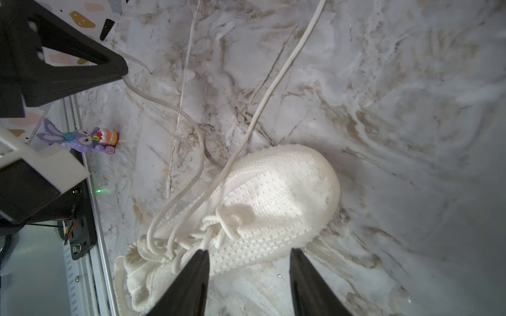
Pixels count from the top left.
Q: What's the remaining forward stroke to the small purple toy located at <82, 139>?
1. 198 mm
2. 113 mm
3. 65 mm
A: 1
Q: The small purple toy located at <82, 139> sideways from the fingers: how far?
1. right: 268 mm
2. left: 268 mm
A: 2
